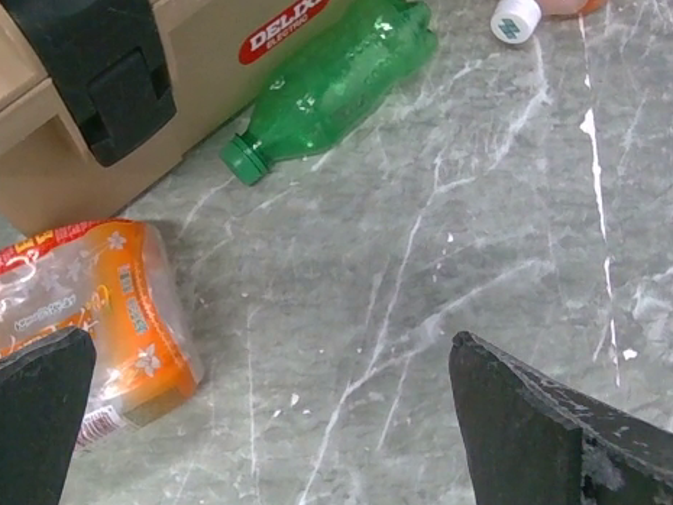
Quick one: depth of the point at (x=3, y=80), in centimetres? 22.5 centimetres.
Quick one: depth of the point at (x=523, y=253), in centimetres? 41.1 centimetres.
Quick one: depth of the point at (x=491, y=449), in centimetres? 12.0 centimetres.
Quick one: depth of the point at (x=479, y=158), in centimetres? 43.6 centimetres.
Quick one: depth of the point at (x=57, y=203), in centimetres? 33.4 centimetres.
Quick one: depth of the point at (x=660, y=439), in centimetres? 8.6 centimetres.
